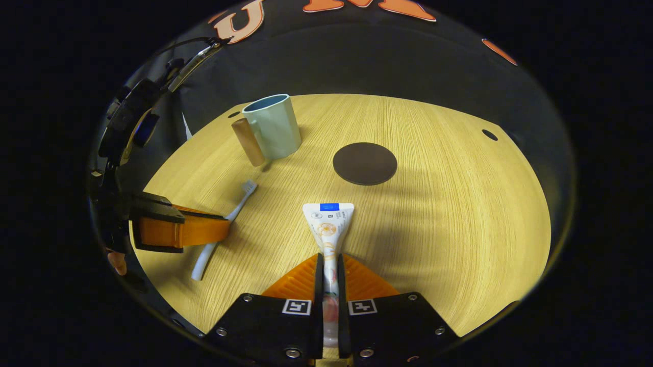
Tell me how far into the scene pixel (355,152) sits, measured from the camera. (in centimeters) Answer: 25.3 centimeters
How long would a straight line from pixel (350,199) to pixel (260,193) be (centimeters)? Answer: 12.9 centimeters
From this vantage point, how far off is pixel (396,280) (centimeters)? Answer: 13.0 centimeters
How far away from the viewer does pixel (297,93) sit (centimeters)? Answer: 48.9 centimeters
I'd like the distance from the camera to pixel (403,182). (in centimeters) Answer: 20.7 centimeters
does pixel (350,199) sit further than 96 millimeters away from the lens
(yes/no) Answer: Yes
